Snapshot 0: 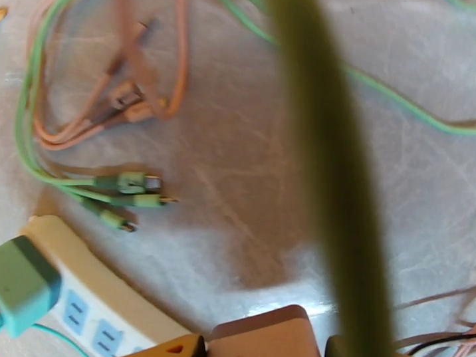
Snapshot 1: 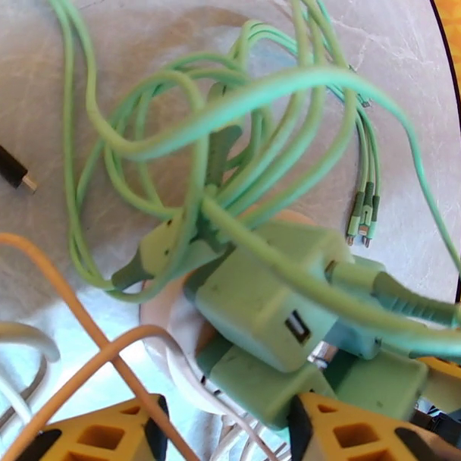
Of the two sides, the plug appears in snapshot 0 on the left.
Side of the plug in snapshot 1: left.
